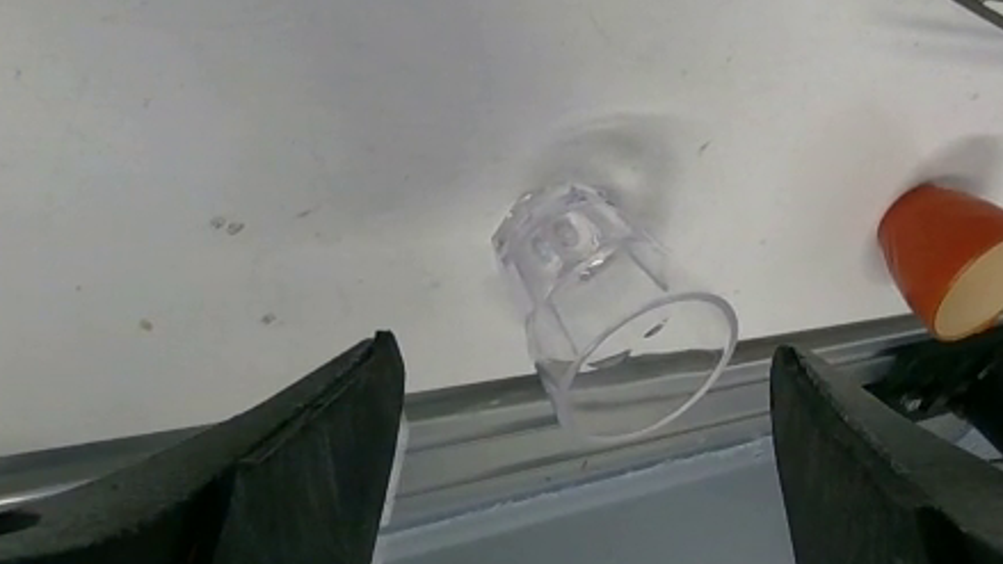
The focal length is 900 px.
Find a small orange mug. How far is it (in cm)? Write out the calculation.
Position in the image: (960, 256)
Opposite edges: (907, 299), (998, 209)
Size in pixels = √((998 − 907)² + (299 − 209)²) = 128 px
Physical size ≈ 5.5 cm
Distance from the camera = focal length × physical size / size in pixels = 900 × 5.5 / 128 = 38.7 cm
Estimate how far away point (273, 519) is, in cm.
9.7
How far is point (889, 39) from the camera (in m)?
0.343
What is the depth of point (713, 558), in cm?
58.3
